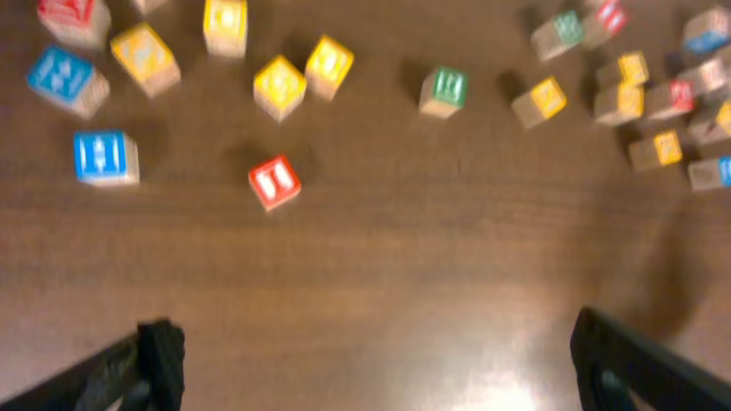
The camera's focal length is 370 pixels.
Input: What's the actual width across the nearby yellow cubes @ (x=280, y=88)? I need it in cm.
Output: 4.3 centimetres
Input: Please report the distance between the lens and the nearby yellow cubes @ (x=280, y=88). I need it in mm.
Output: 293 millimetres
